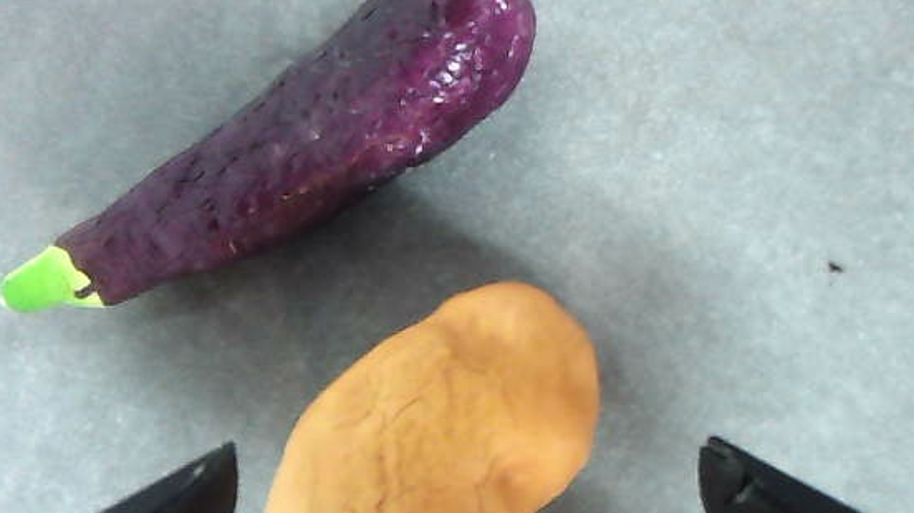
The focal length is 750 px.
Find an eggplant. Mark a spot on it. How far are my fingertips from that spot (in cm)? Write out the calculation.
Where the fingertips would meet: pixel (470, 466), depth ≈ 13.3 cm
Eggplant: pixel (431, 55), depth ≈ 18.9 cm
Forward = object depth - fingertip depth = 18.9 - 13.3 = 5.6 cm
Right of the fingertips ≈ -1.0 cm
Down from the fingertips ≈ -9.2 cm
Straight-line distance = √(forward² + right² + down²) = √(5.6² + (-1.0)² + (-9.2)²) = 10.8 cm
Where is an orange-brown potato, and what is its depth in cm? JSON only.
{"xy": [452, 432], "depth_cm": 16.4}
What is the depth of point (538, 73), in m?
0.219
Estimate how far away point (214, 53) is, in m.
0.245
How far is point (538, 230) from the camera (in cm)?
21.7
